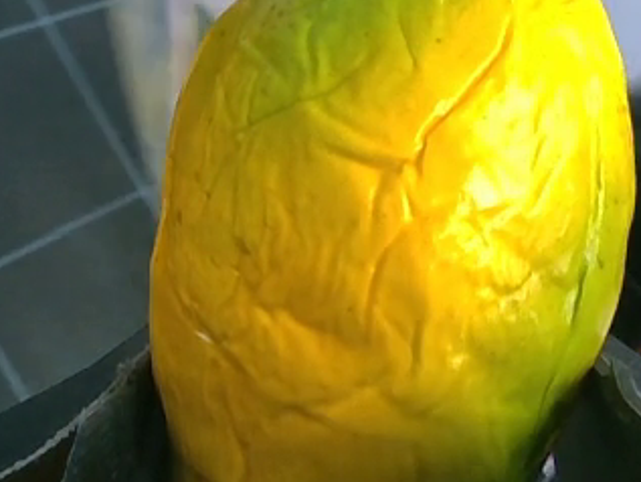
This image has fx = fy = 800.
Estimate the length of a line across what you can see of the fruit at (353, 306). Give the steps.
Real span ≈ 5.7 cm
Endpoints: (153, 276), (598, 344)
Apparent span = √((598 − 153)² + (344 − 276)²) = 450 px
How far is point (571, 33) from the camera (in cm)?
9.4
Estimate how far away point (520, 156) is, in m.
0.086
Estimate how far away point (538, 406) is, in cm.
9.6
